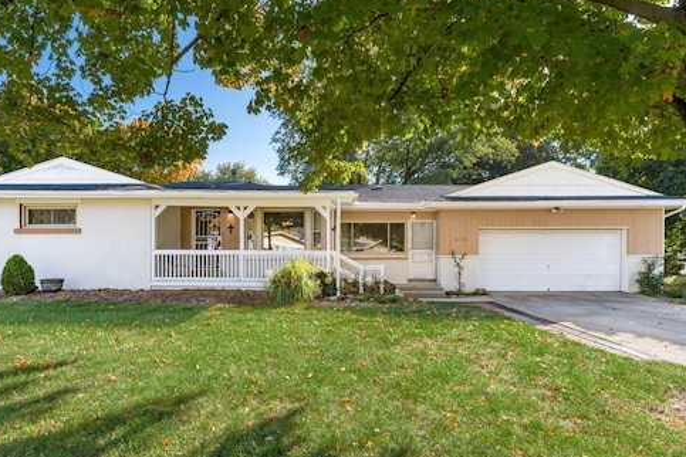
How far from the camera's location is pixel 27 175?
36.7 ft

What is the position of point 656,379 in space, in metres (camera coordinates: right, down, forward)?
(3.57, 1.74, 4.57)

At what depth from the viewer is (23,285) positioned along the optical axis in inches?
381

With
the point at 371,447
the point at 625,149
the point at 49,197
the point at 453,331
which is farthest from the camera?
the point at 49,197

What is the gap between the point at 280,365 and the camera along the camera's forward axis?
4793 mm

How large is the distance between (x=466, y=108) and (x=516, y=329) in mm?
4028

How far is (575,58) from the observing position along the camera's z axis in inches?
109

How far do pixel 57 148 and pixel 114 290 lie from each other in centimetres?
669

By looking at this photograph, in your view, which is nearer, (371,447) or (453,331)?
(371,447)

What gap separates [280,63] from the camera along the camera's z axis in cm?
452

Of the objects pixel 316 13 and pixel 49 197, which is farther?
pixel 49 197

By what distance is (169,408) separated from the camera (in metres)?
3.53

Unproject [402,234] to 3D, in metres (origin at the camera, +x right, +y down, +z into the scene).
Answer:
(1.92, 0.25, 13.00)

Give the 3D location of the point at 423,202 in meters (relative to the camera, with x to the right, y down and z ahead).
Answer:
(2.42, -0.77, 12.05)

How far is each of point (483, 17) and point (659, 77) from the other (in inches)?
48.1

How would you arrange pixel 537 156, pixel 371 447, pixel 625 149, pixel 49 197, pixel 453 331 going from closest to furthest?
pixel 371 447
pixel 625 149
pixel 453 331
pixel 49 197
pixel 537 156

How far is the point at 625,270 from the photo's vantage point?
40.1 feet

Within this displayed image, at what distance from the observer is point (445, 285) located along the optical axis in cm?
1214

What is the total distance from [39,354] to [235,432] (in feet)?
12.1

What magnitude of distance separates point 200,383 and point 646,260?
43.6 ft

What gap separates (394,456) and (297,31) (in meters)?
3.84

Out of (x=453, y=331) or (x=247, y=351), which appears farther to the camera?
(x=453, y=331)

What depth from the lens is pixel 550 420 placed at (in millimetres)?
3495
